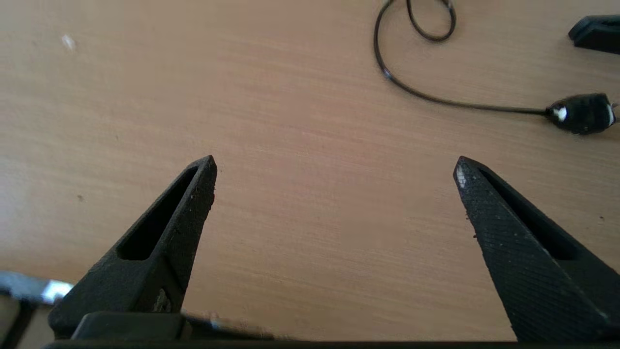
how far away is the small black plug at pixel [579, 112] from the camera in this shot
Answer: 9.1 inches
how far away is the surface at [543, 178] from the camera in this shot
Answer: 9.1 inches
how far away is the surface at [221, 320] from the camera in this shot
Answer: 7.6 inches
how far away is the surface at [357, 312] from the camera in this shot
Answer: 7.7 inches
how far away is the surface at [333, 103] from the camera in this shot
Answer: 9.8 inches
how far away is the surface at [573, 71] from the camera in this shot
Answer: 10.6 inches
